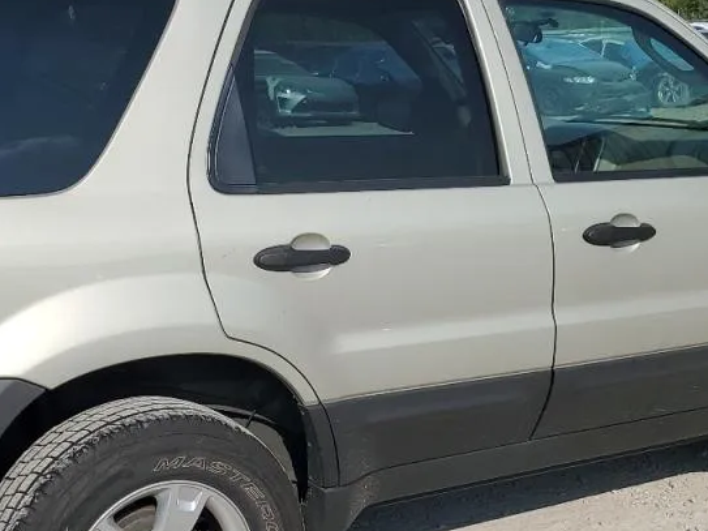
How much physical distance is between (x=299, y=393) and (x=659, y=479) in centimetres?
200

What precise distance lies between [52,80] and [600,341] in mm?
1708

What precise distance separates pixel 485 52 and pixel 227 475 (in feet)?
4.54

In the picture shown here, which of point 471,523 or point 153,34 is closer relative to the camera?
point 153,34

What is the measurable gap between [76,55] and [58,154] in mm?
262

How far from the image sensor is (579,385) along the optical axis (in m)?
3.67

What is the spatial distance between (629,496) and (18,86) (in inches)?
105

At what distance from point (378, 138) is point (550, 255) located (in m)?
0.58

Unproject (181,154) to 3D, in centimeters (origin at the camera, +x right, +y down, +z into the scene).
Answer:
(-41, -26, 302)

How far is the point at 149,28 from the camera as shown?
308 centimetres

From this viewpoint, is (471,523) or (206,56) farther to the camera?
(471,523)

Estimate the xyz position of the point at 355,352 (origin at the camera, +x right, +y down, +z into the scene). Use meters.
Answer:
(0.00, 0.22, 3.25)

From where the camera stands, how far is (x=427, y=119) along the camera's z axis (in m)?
3.49

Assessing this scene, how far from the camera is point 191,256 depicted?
2.98 metres

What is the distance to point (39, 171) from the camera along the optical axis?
287 centimetres

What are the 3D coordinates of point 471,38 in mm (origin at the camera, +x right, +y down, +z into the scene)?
(326, -633, 3557)

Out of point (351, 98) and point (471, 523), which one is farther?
point (471, 523)

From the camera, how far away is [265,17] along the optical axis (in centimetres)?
324

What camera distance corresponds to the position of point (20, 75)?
2910 mm

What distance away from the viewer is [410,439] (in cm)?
342

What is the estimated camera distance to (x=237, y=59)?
10.4ft
